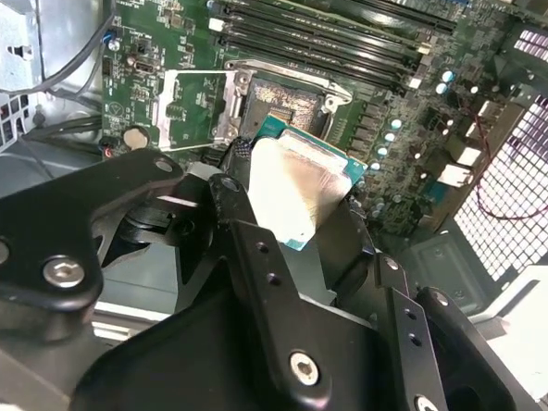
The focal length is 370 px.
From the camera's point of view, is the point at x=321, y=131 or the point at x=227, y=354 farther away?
the point at x=321, y=131
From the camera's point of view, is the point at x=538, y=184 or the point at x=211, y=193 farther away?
the point at x=538, y=184
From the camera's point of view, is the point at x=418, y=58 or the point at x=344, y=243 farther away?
the point at x=418, y=58
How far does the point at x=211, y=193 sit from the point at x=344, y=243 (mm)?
56 mm
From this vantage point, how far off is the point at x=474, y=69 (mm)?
280 mm
